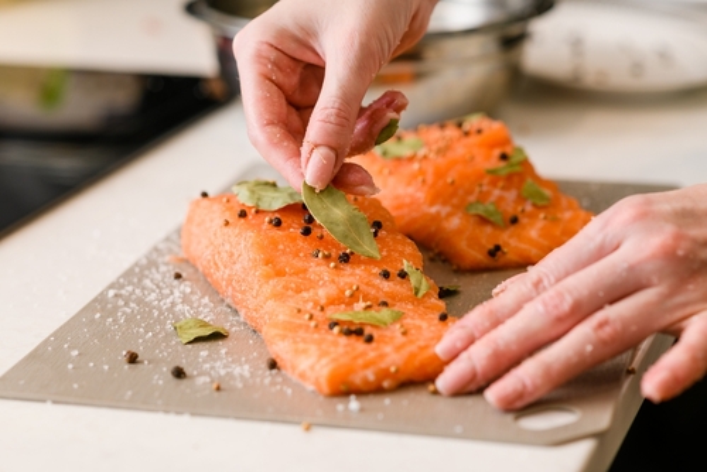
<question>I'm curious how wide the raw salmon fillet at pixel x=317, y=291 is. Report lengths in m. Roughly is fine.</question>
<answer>0.10</answer>
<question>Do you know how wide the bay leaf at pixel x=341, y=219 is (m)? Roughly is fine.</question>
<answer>0.02</answer>
